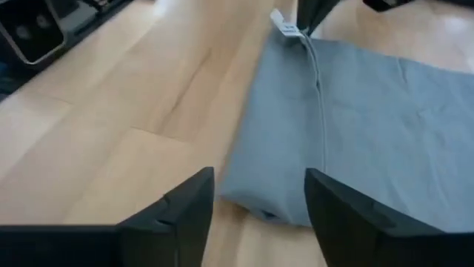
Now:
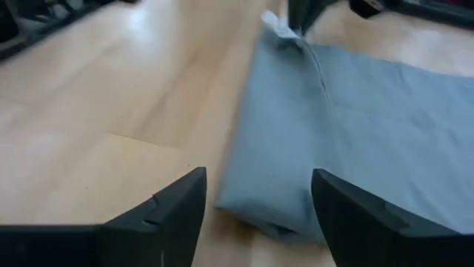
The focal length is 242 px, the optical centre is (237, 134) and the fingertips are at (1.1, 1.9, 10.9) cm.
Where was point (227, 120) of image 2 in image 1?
[233, 117]
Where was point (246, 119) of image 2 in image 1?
[250, 117]
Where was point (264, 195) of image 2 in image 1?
[257, 186]
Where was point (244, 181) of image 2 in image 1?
[242, 173]
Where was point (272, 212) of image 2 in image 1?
[261, 200]
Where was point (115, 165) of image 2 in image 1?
[139, 157]
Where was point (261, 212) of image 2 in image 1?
[253, 199]
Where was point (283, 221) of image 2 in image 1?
[269, 207]
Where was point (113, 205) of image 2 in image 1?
[136, 198]
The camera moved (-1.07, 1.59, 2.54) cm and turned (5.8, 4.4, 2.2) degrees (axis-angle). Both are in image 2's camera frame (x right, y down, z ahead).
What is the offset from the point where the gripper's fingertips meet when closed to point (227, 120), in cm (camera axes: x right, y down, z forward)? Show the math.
In image 1: (233, 117)
Lens distortion: small
With the camera's turn undone = (233, 117) rotated by (-5.8, -4.4, -2.2) degrees = (214, 142)
Disparity in y = 142 - 120 = 22 px
Pixels from centre = 142 - 134 = 8 px
Depth = (focal length * move down - pixels from centre * move ahead) / disparity = (242 * 1.59 - 8 * 2.54) / 22 = (384.78 - 20.32) / 22 = 364.46 / 22 = 16.6 cm
Right of the camera = (x - centre x) * depth / focal length = (227 - 237) * 16.6 / 242 = -0.7 cm
Down from the camera = (y - centre y) * depth / focal length = (120 - 134) * 16.6 / 242 = -1.0 cm
From the fingertips = (right, down, depth) - fingertips = (-0.7, -1.0, 16.6) - (1.1, 1.9, 10.9) = (-1.8, -2.9, 5.7) cm
If I closed now, would that point be between the fingertips? no
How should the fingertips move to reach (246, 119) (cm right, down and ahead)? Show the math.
In image 1: (250, 117)
Lens distortion: small
With the camera's turn undone = (250, 117) rotated by (-5.8, -4.4, -2.2) degrees = (231, 141)
Disparity in y = 141 - 119 = 22 px
Pixels from centre = 141 - 134 = 7 px
Depth = (focal length * move down - pixels from centre * move ahead) / disparity = (242 * 1.59 - 7 * 2.54) / 22 = (384.78 - 17.78) / 22 = 367 / 22 = 16.7 cm
Right of the camera = (x - centre x) * depth / focal length = (246 - 237) * 16.7 / 242 = 0.6 cm
Down from the camera = (y - centre y) * depth / focal length = (119 - 134) * 16.7 / 242 = -1.0 cm
From the fingertips = (right, down, depth) - fingertips = (0.6, -1.0, 16.7) - (1.1, 1.9, 10.9) = (-0.5, -2.9, 5.8) cm
If I closed now, would that point be between the fingertips? no
